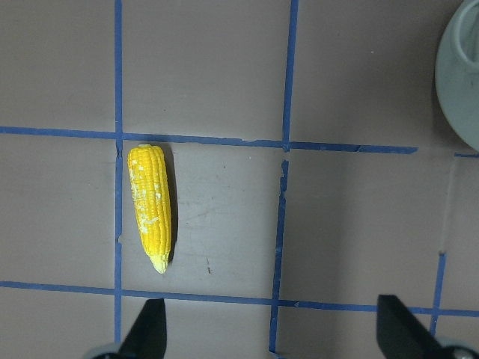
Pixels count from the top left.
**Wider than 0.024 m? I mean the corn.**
Yes

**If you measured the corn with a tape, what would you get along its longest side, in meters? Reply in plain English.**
The overall length of the corn works out to 0.18 m.

